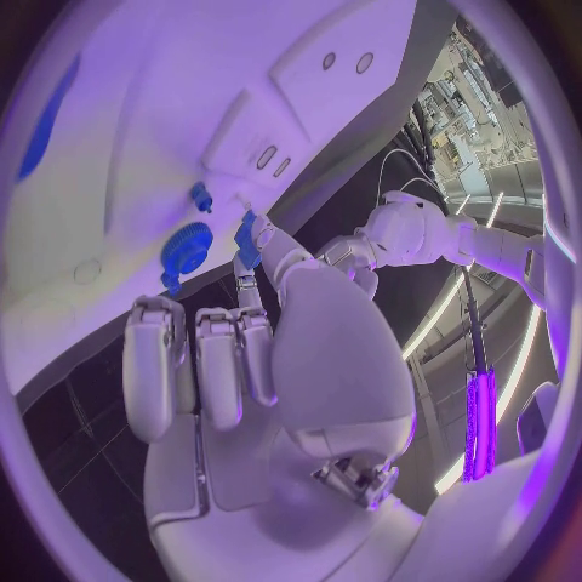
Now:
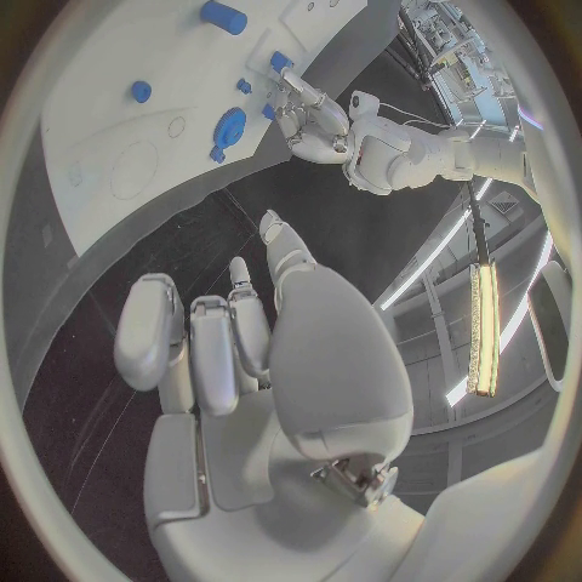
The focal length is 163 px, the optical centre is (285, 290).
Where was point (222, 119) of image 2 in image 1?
[168, 242]
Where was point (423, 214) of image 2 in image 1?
[414, 304]
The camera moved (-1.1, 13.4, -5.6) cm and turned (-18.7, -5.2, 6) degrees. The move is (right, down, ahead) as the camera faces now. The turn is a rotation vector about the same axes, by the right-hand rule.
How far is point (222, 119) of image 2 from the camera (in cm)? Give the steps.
Match in image 1: (168, 242)
Lens distortion: too large to triangulate
Depth: about 17.6 cm
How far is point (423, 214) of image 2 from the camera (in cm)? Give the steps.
Match in image 1: (414, 304)
Lens distortion: too large to triangulate
Depth: about 90.5 cm
